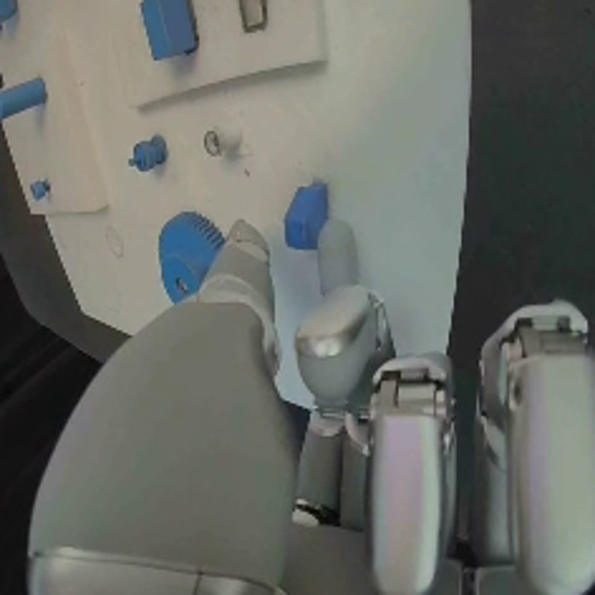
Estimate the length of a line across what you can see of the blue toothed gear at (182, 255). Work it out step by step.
Actual size: about 4.7 cm
Opposite edges: (165, 288), (203, 217)
Apparent size = sqrt((203 - 165)^2 + (288 - 217)^2) = 81 px
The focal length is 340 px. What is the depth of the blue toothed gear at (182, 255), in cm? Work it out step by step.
Depth = focal length * actual size / apparent size = 340 * 4.7 / 81 = 19.7 cm
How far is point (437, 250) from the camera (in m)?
0.13
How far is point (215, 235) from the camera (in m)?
0.19
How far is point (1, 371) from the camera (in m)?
1.00
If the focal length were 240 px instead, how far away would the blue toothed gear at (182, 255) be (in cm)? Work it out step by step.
Depth = focal length * actual size / apparent size = 240 * 4.7 / 81 = 13.9 cm
